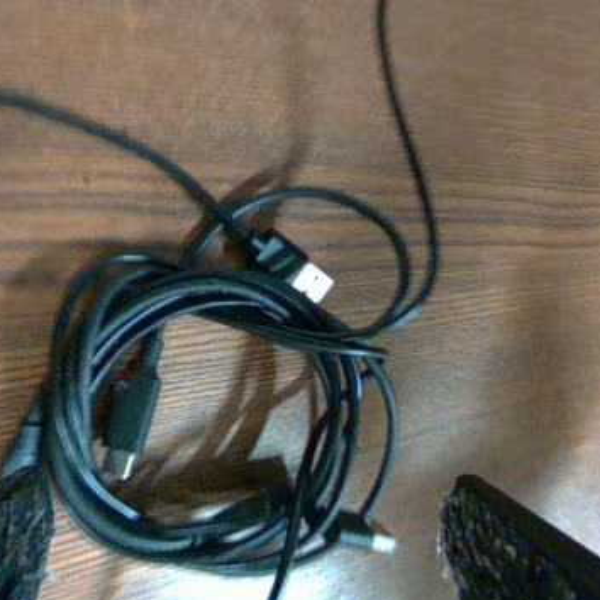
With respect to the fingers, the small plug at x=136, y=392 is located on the left.
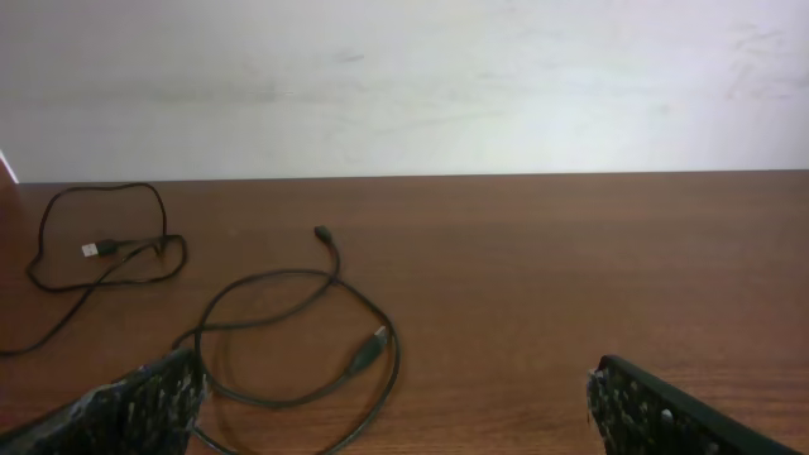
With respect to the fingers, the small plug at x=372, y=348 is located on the left.
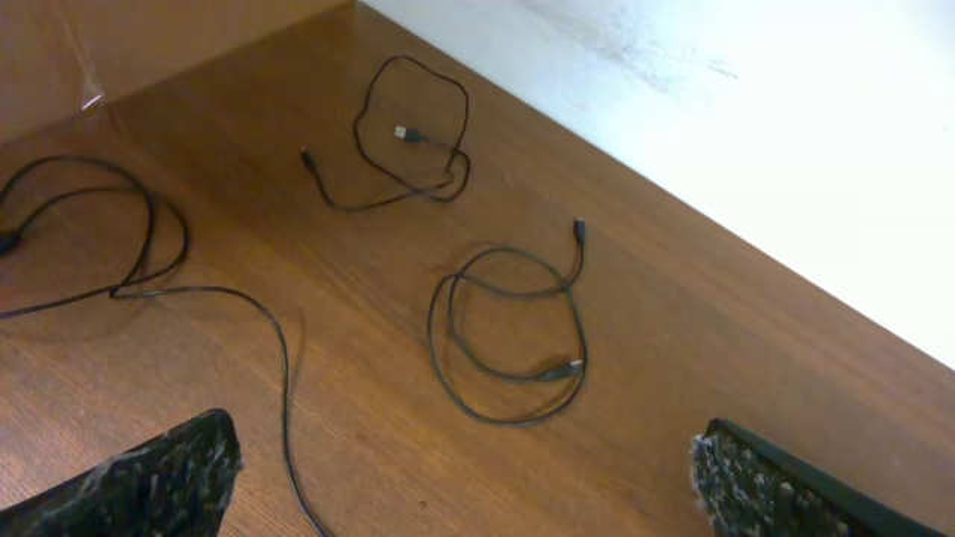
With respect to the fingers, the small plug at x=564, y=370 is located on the right.
